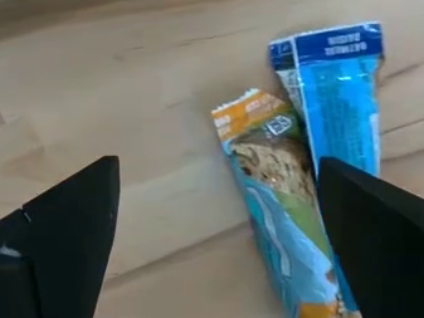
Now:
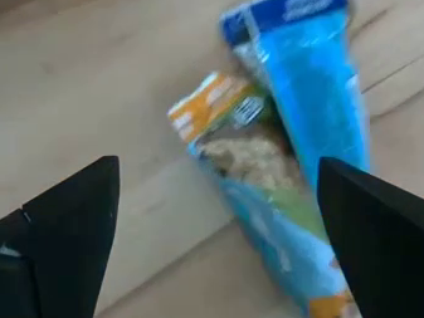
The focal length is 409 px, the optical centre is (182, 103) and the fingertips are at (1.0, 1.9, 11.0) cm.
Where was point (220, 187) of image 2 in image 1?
[242, 184]
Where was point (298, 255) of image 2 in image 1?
[298, 261]
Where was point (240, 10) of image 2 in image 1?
[288, 40]
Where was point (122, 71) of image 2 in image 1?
[180, 70]
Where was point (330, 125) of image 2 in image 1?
[348, 150]
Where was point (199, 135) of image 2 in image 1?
[234, 136]
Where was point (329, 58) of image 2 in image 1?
[357, 94]
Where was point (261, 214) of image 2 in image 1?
[272, 216]
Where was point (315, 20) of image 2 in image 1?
[351, 60]
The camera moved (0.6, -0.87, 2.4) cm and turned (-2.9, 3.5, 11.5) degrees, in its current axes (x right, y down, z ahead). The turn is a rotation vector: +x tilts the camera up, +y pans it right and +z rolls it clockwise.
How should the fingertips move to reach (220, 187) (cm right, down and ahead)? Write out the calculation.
Match in image 1: (242, 184)
Lens distortion: small
Without the rotation = (242, 184) rotated by (2.9, -3.5, -11.5) degrees = (229, 151)
Parallax in y = 151 - 187 = -36 px
Pixels from centre = 151 - 103 = 48 px
Depth = (focal length · move down - pixels from centre · move ahead) / parallax = (409 · (-0.87) - 48 · 2.4) / (-36) = (-355.83 - 115.2) / (-36) = -471.03 / (-36) = 13.1 cm
Right of the camera = (x - centre x) · depth / focal length = (220 - 182) · 13.1 / 409 = 1.2 cm
Down from the camera = (y - centre y) · depth / focal length = (187 - 103) · 13.1 / 409 = 2.7 cm
Offset = (right, down, depth) - fingertips = (1.2, 2.7, 13.1) - (1.0, 1.9, 11.0) = (0.2, 0.8, 2.1) cm
Between the fingers? no
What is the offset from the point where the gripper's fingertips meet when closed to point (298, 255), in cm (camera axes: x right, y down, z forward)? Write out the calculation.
Match in image 1: (298, 261)
Lens distortion: small
Without the rotation = (298, 261) rotated by (2.9, -3.5, -11.5) degrees = (296, 213)
Parallax in y = 213 - 255 = -42 px
Pixels from centre = 213 - 103 = 110 px
Depth = (focal length · move down - pixels from centre · move ahead) / parallax = (409 · (-0.87) - 110 · 2.4) / (-42) = (-355.83 - 264) / (-42) = -619.83 / (-42) = 14.8 cm
Right of the camera = (x - centre x) · depth / focal length = (298 - 182) · 14.8 / 409 = 4.2 cm
Down from the camera = (y - centre y) · depth / focal length = (255 - 103) · 14.8 / 409 = 5.5 cm
Offset = (right, down, depth) - fingertips = (4.2, 5.5, 14.8) - (1.0, 1.9, 11.0) = (3.2, 3.6, 3.8) cm
Between the fingers? no
